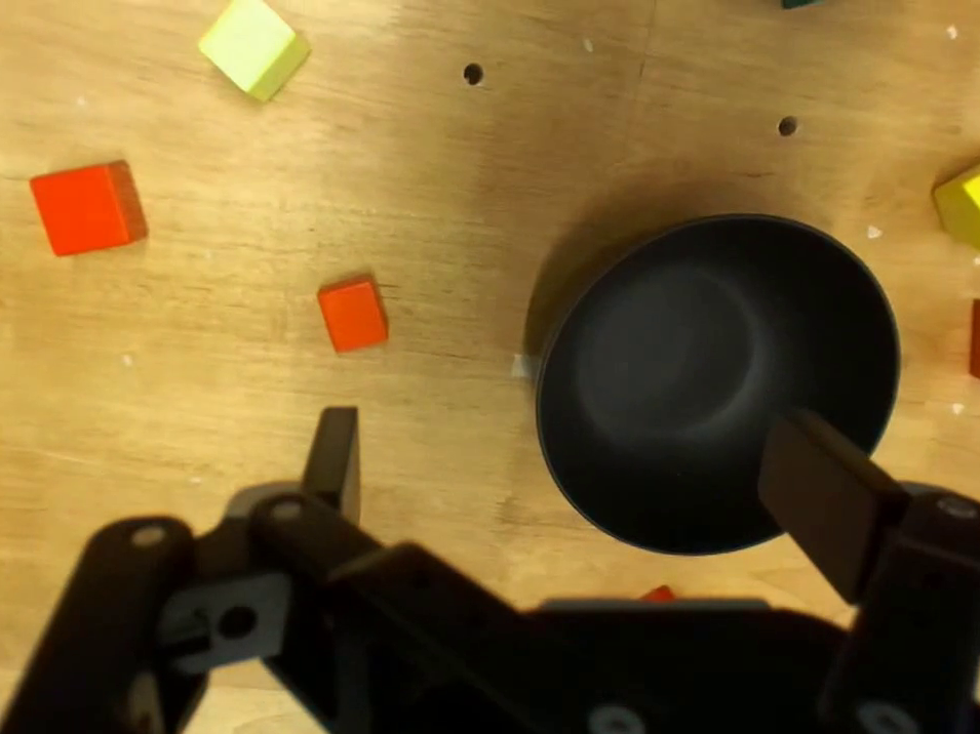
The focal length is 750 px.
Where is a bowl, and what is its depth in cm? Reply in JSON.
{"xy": [697, 370], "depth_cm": 41.3}
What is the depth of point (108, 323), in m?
0.395
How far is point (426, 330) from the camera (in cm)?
40.2
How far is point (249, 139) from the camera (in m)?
0.367
